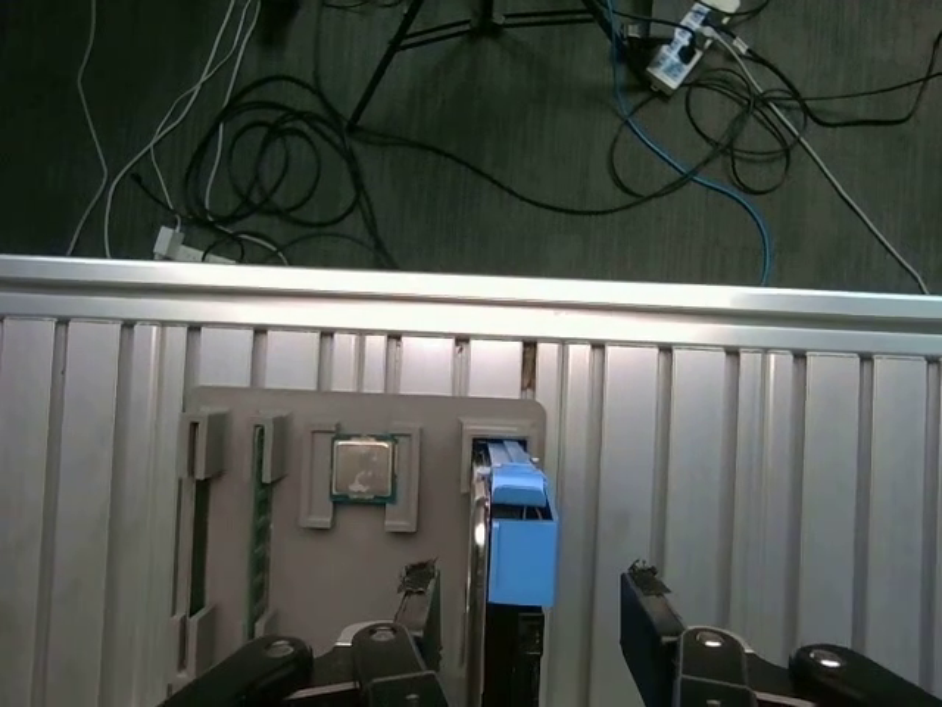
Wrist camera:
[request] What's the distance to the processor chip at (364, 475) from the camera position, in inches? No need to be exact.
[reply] 13 inches.
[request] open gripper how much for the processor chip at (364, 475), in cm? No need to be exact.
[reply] 3 centimetres.
